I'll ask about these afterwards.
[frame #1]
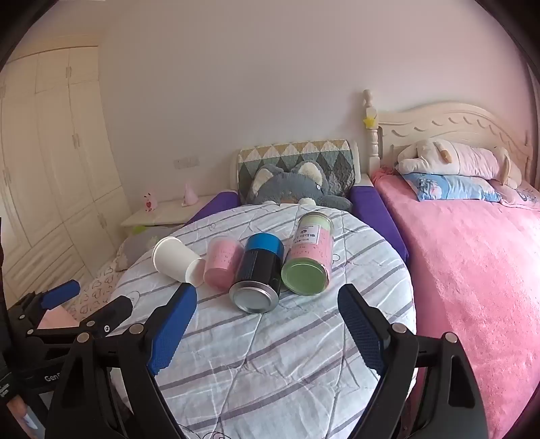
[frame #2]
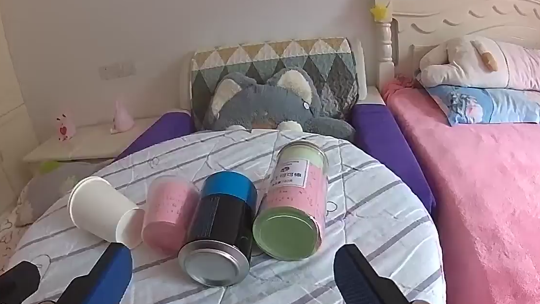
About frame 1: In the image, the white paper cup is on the left.
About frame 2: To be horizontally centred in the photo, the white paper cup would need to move right.
